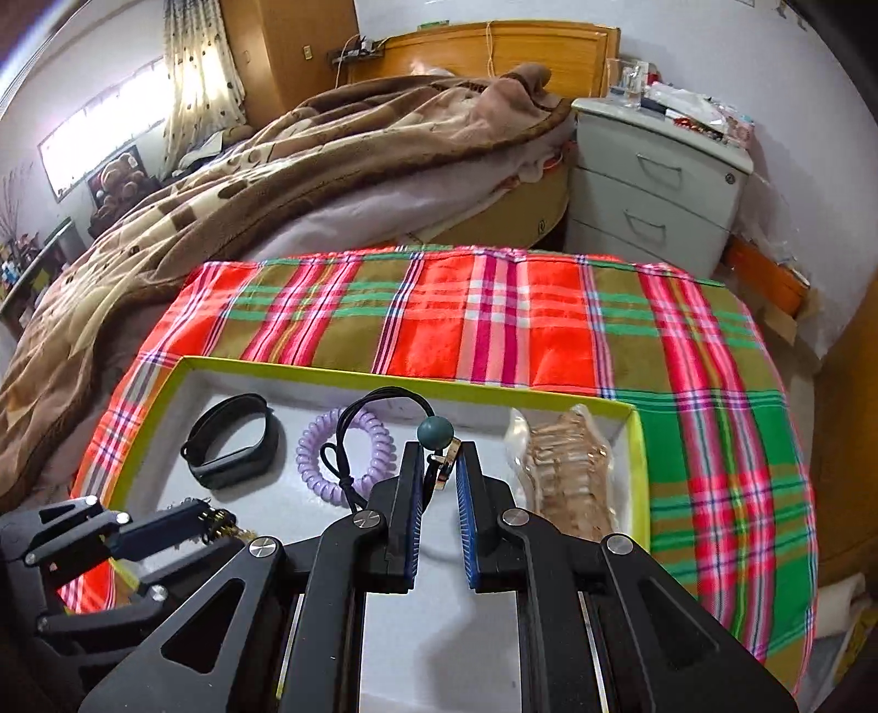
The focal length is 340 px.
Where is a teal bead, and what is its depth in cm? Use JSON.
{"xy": [435, 432], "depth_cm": 11.7}
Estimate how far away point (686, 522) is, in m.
0.123
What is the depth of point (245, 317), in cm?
24.7
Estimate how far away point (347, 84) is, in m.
1.270
